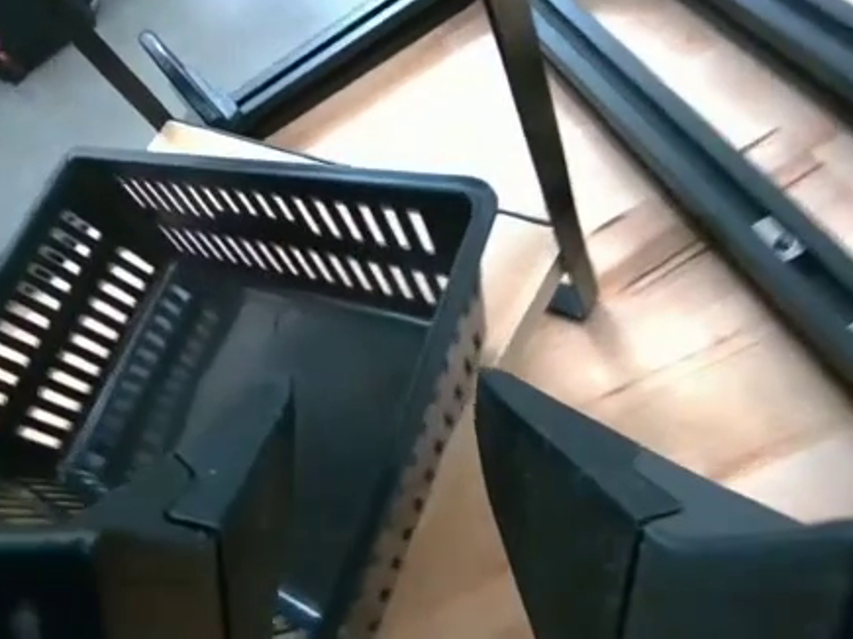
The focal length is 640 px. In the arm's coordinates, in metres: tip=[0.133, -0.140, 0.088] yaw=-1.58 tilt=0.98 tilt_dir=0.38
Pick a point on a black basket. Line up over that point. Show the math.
Black basket: pixel (204, 273)
Where the gripper would land: (544, 508)
Error right in the picture ≈ -0.108 m
Error up in the picture ≈ 0.092 m
Picture right, in the arm's axes = (cos(yaw), sin(yaw)) = (cos(-1.58), sin(-1.58)) = (-0.009, -1.000)
Picture up, in the arm's axes = (-sin(yaw), cos(yaw)) = (1.000, -0.009)
Move = error right × picture right + error up × picture up = -0.108 × (-0.009, -1.000) + 0.092 × (1.000, -0.009) = (0.093, 0.107) m
Target = tip + move = (0.133, -0.140) + (0.093, 0.107) = (0.226, -0.033) m
Distance to move = √(0.093² + 0.107²) = 0.142 m
Lined up already (within 0.02 m)? 0.142 ≥ 0.02, so no
